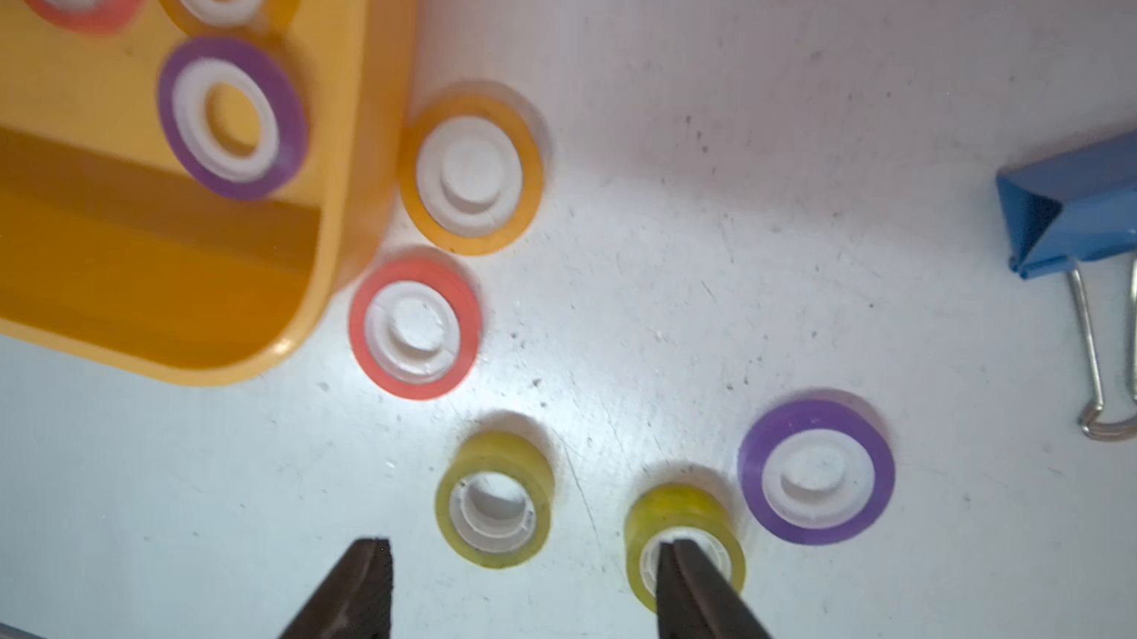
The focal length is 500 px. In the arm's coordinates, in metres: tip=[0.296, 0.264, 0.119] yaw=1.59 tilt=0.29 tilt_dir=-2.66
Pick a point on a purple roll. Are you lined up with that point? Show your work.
Purple roll: pixel (816, 468)
Spot straight below the gripper: (579, 361)
Offset right in the picture ≈ 0.097 m
Offset up in the picture ≈ -0.037 m
Picture right, in the arm's axes = (cos(yaw), sin(yaw)) = (cos(1.59), sin(1.59)) = (-0.019, 1.000)
Picture up, in the arm's axes = (-sin(yaw), cos(yaw)) = (-1.000, -0.019)
Move = offset right × picture right + offset up × picture up = 0.097 × (-0.019, 1.000) + (-0.037) × (-1.000, -0.019) = (0.035, 0.098) m
New position = tip + move = (0.296, 0.264) + (0.035, 0.098) = (0.331, 0.362) m
Distance to move = √(0.035² + 0.098²) = 0.104 m
Lined up (within 0.02 m)? 0.104 ≥ 0.02, so no
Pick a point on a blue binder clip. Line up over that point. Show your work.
Blue binder clip: pixel (1114, 204)
Spot straight below the gripper: (579, 361)
Offset right in the picture ≈ 0.159 m
Offset up in the picture ≈ 0.063 m
Picture right, in the arm's axes = (cos(yaw), sin(yaw)) = (cos(1.59), sin(1.59)) = (-0.019, 1.000)
Picture up, in the arm's axes = (-sin(yaw), cos(yaw)) = (-1.000, -0.019)
Move = offset right × picture right + offset up × picture up = 0.159 × (-0.019, 1.000) + 0.063 × (-1.000, -0.019) = (-0.066, 0.158) m
New position = tip + move = (0.296, 0.264) + (-0.066, 0.158) = (0.230, 0.422) m
Distance to move = √((-0.066)² + 0.158²) = 0.171 m
Lined up before moving (within 0.02 m)? 0.171 ≥ 0.02, so no
